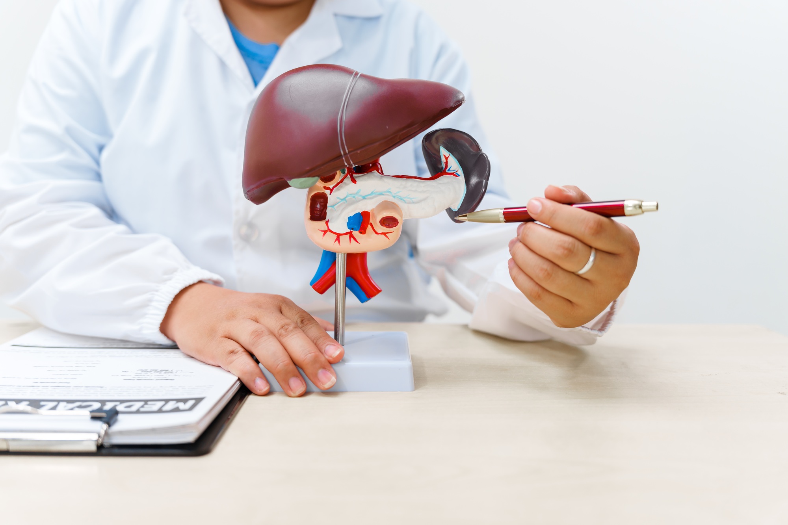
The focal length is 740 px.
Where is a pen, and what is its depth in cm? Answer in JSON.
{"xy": [592, 207], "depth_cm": 51.5}
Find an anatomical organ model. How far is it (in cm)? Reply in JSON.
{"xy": [347, 166], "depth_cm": 50.7}
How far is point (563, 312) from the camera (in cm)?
57.5
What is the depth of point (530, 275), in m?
0.550
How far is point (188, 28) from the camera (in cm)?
73.4
